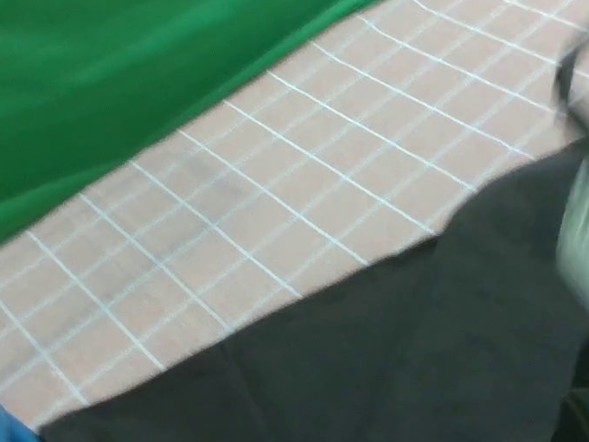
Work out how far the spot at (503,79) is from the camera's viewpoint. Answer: 24.7 inches.
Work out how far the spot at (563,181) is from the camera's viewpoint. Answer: 20.1 inches.
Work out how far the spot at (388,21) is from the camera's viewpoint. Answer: 27.8 inches.
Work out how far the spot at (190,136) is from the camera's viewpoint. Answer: 25.5 inches.
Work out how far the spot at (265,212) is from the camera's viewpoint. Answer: 22.6 inches.
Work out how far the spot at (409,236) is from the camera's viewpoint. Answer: 20.9 inches.
